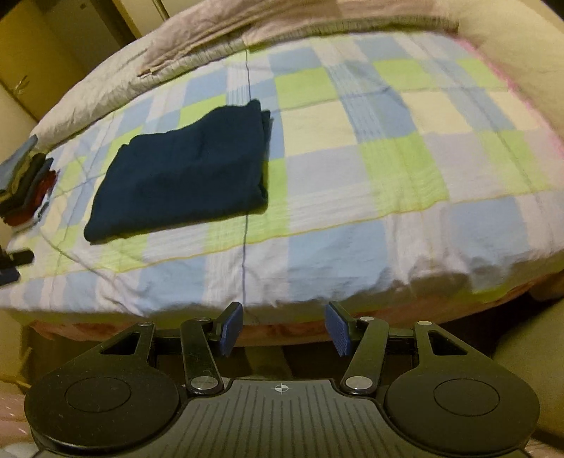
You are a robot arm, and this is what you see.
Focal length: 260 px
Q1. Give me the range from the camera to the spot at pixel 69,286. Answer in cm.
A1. 48.1 cm

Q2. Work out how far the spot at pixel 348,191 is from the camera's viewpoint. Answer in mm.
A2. 419 mm

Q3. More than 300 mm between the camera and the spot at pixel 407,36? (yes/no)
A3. yes

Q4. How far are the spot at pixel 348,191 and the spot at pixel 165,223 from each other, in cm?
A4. 35.3 cm

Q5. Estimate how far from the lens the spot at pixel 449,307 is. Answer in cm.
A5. 38.9 cm

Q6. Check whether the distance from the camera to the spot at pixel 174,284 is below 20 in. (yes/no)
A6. yes

